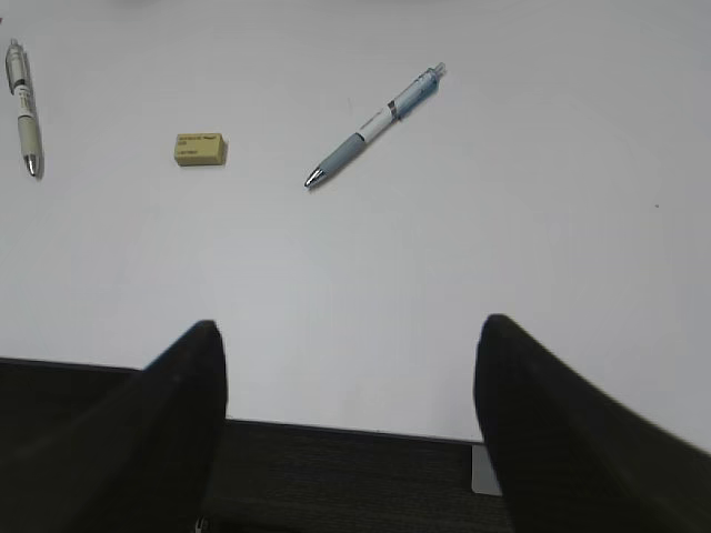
Query: If someone looked at this image through the back of the sheet, on which side of the blue pen seen at 377,124 would they see the white pen seen at 24,111, left or right?
Result: right
Query: From the camera's view, the white pen seen at 24,111 is on which side of the eraser: right or left?
Result: left
Query: When the eraser is spotted after the blue pen seen at 377,124 during a straight side-to-side glance across the photo, toward which side, right or left, is the glance moving?
Result: left
